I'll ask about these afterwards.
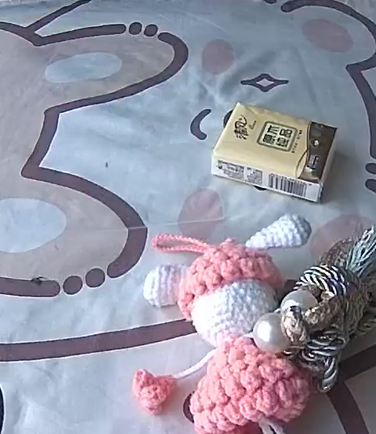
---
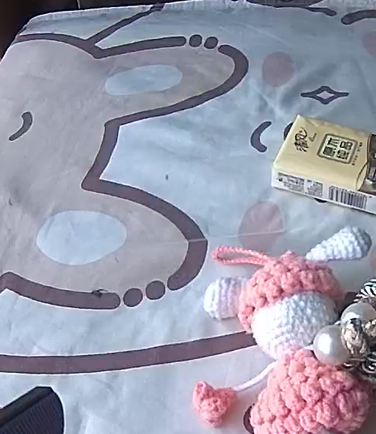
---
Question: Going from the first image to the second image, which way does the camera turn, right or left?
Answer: Left

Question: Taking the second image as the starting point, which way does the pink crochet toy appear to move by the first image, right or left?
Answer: Left

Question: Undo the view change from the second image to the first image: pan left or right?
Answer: Left

